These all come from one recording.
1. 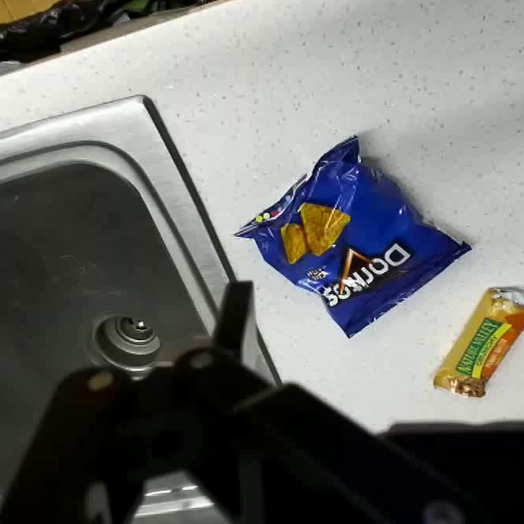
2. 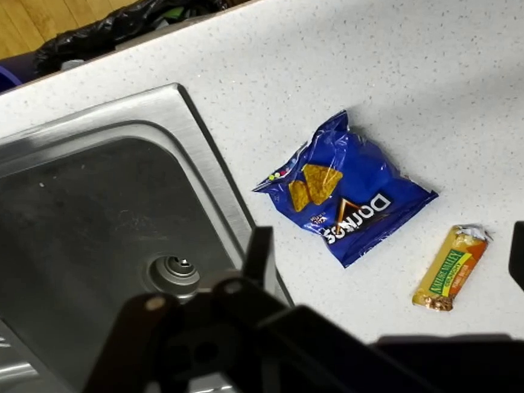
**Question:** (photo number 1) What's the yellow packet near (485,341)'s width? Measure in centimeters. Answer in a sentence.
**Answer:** The span of the yellow packet near (485,341) from edge to edge is 4.4 centimeters.

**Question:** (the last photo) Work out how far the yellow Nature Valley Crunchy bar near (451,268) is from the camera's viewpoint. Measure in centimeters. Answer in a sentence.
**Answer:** The distance from the camera to the yellow Nature Valley Crunchy bar near (451,268) comes out to 50.6 centimeters.

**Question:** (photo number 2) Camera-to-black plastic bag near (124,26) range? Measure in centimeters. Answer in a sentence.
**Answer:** The black plastic bag near (124,26) appears at a camera distance of 81.3 centimeters.

